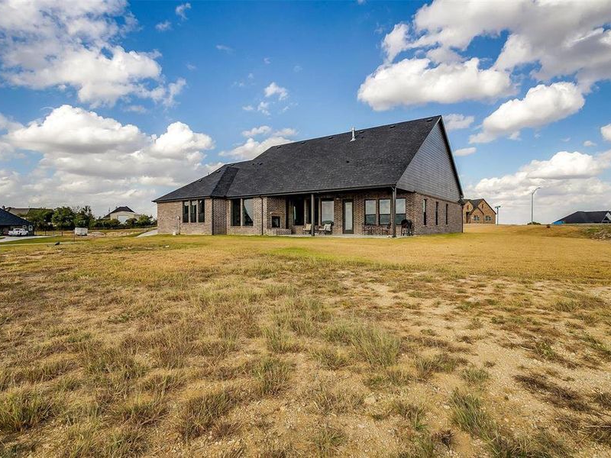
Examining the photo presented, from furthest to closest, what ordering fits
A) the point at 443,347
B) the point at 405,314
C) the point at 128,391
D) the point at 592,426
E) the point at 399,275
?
1. the point at 399,275
2. the point at 405,314
3. the point at 443,347
4. the point at 128,391
5. the point at 592,426

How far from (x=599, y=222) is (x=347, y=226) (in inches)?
2912

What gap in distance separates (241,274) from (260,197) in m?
17.3

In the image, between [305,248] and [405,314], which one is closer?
[405,314]

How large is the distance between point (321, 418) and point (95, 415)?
1467mm

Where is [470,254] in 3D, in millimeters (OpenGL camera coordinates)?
(5687, -881, -10683)

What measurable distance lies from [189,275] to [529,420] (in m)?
6.42

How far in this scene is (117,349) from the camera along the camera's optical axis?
310 centimetres

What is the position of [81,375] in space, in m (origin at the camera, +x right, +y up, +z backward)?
(-1.85, -1.21, -2.62)

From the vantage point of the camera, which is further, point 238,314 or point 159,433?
point 238,314

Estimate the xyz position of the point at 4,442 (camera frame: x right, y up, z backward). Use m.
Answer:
(-1.77, -1.25, -1.87)

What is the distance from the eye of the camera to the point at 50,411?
6.95 ft

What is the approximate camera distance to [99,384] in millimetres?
2473

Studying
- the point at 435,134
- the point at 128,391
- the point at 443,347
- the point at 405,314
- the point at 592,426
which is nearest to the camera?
the point at 592,426

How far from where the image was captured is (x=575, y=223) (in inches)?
2706

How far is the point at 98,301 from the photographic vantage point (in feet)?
16.4

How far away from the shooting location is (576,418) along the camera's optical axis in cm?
198

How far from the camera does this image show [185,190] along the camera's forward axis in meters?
28.7

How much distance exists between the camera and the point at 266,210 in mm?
23763

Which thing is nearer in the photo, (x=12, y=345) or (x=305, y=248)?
(x=12, y=345)

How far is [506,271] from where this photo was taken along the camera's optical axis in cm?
727

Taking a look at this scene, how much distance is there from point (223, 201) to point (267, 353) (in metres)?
24.5

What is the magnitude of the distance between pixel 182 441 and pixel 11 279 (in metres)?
7.69
